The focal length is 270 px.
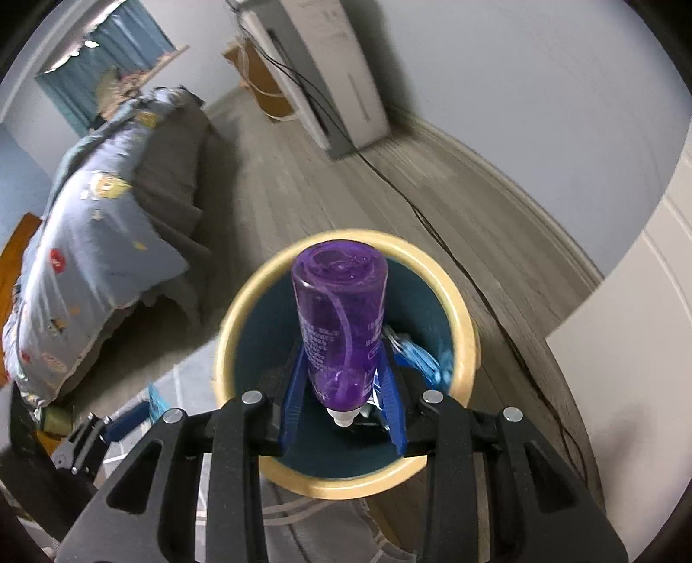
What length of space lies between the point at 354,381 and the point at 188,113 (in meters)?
1.82

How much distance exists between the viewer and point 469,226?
52.6 cm

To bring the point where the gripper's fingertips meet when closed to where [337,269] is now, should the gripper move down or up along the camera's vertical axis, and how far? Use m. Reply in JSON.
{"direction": "up", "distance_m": 0.041}

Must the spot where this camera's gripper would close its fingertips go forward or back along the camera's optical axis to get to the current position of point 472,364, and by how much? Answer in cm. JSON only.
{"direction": "forward", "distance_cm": 4.7}

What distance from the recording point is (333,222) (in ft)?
2.21

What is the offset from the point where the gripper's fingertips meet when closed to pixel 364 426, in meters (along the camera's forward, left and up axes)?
(0.202, -0.029, -0.162)

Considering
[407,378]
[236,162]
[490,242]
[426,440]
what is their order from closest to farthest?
[426,440], [407,378], [490,242], [236,162]

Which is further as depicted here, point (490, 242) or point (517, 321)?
point (490, 242)

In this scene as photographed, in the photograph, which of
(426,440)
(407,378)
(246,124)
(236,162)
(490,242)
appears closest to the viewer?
(426,440)

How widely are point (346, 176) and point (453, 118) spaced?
357 millimetres

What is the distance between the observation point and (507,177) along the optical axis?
0.46 meters

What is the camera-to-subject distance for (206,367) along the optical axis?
0.30 meters

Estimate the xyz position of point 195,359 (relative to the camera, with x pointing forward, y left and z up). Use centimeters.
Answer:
(32.0, 20.6, -10.6)

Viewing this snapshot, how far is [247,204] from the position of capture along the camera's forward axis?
2.856ft

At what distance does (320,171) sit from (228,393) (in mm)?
742

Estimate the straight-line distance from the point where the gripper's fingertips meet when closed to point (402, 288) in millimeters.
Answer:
186

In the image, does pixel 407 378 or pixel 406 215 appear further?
pixel 406 215

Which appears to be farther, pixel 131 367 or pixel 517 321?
pixel 131 367

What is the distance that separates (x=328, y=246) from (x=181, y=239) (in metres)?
0.70

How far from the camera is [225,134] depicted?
56.97 inches

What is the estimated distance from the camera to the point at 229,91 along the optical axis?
208.5cm

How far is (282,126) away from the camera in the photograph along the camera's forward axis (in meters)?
1.13

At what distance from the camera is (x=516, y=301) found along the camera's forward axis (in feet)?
1.38

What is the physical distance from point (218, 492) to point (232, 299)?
69.4cm

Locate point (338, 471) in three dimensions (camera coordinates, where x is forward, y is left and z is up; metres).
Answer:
(0.197, 0.004, -0.170)

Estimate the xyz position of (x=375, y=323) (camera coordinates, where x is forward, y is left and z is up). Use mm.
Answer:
(90, -11, -14)

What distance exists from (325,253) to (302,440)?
0.26 metres
